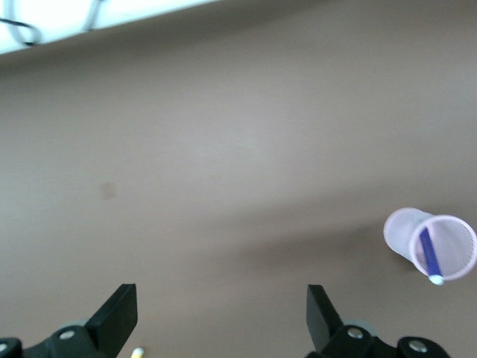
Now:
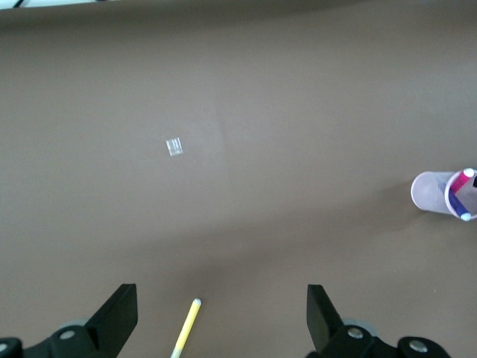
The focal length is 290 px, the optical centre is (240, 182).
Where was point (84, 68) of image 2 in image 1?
[17, 117]
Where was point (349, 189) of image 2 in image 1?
[304, 232]
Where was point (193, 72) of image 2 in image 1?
[121, 111]
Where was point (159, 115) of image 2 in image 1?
[91, 160]
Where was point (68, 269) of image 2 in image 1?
[17, 314]
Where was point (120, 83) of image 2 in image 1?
[51, 129]
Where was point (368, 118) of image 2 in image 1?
[325, 147]
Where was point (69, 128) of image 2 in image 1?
[8, 177]
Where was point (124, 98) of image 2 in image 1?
[55, 144]
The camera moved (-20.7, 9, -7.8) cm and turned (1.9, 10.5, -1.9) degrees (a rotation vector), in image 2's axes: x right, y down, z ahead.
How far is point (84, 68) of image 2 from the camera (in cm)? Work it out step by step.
Match in image 1: (17, 117)
Lens distortion: small
Corrected for the turn = (17, 117) rotated by (-1.9, -10.5, 1.9) degrees = (-77, 106)
Parallax in x = -77 − 84 = -161 px
Pixels from centre = -77 − 240 = -317 px
Depth = (focal length × move right − pixels from centre × move ahead) ÷ parallax = (290 × (-20.7) − (-317) × (-7.8)) ÷ (-161) = (-6003 − 2472.6) ÷ (-161) = -8475.6 ÷ (-161) = 52.6 cm
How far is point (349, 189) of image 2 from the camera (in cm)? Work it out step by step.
Match in image 1: (304, 232)
Lens distortion: small
Corrected for the turn = (304, 232) rotated by (-1.9, -10.5, 1.9) degrees = (248, 242)
Parallax in x = 248 − 349 = -101 px
Pixels from centre = 248 − 240 = 8 px
Depth = (focal length × move right − pixels from centre × move ahead) ÷ parallax = (290 × (-20.7) − 8 × (-7.8)) ÷ (-101) = (-6003 − (-62.4)) ÷ (-101) = -5940.6 ÷ (-101) = 58.8 cm
